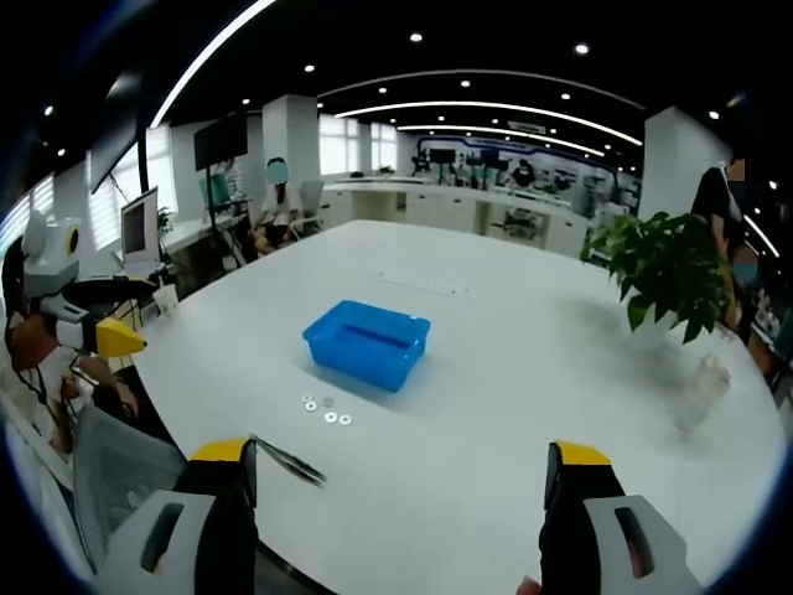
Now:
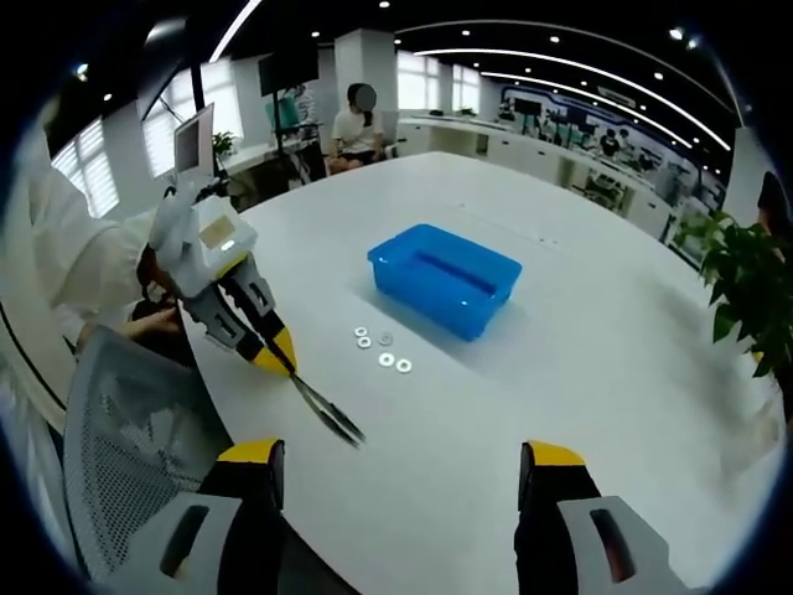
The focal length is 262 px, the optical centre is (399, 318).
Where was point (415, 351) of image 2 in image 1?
[352, 407]
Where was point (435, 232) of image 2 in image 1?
[356, 306]
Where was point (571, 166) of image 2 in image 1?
[488, 207]
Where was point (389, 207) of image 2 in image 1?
[317, 285]
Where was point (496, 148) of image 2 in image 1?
[413, 203]
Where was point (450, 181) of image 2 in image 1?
[369, 250]
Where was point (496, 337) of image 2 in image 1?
[418, 384]
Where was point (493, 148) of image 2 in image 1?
[411, 204]
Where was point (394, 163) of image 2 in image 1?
[317, 238]
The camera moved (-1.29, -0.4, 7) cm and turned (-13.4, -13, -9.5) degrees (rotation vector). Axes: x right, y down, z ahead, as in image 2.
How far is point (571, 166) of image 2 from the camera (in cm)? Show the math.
Same point in image 1: (488, 207)
Lens distortion: too large to triangulate
Depth ~ 218.5 cm
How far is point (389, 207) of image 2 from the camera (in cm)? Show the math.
Same point in image 1: (317, 285)
Lens distortion: small
Without the rotation = (317, 285) rotated by (13.4, 13, 9.5) degrees = (388, 214)
Parallax in y = 214 - 207 = 7 px, too small to triangulate
Depth ~ 54.2 cm
